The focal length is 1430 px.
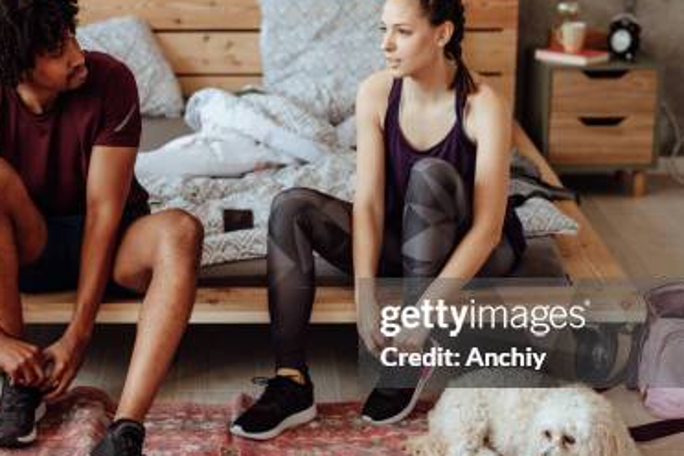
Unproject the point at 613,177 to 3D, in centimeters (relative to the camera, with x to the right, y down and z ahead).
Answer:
(91, -17, 487)

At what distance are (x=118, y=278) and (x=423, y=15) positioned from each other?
81 centimetres

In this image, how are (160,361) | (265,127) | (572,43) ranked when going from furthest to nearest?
(572,43) → (265,127) → (160,361)

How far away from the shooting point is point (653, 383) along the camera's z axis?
3.02 metres

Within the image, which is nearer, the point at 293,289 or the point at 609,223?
the point at 293,289

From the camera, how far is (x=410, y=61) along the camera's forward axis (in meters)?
2.83

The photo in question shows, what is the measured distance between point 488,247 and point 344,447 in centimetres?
48

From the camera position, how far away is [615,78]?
181 inches

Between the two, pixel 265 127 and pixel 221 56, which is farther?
pixel 221 56

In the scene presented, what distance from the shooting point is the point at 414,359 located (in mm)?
2900

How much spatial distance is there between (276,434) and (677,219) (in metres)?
2.02

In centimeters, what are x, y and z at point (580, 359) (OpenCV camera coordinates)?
(51, 28, 315)

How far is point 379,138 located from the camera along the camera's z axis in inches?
116

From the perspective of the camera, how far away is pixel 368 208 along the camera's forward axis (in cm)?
291

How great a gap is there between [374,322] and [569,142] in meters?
1.95

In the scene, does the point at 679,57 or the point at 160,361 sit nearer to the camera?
the point at 160,361

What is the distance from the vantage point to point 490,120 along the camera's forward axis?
2.86 meters

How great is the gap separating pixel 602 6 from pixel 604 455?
263cm

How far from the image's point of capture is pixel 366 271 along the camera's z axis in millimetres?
2896

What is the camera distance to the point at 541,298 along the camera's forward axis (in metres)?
3.09

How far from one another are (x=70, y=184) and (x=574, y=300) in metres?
1.10

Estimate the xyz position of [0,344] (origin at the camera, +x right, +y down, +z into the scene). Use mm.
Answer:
(-648, 222, 2700)

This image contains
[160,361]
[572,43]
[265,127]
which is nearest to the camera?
[160,361]
